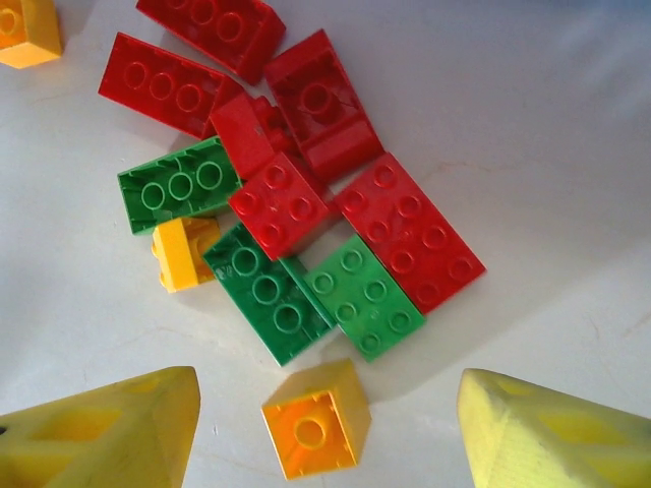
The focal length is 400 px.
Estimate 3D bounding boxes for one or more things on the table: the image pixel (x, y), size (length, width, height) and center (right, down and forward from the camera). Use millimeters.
1. yellow toy brick: [318, 419], [34, 33, 43], [-1, 72, 176] mm
2. yellow toy brick: [180, 244], [31, 28, 32], [-65, 5, 194] mm

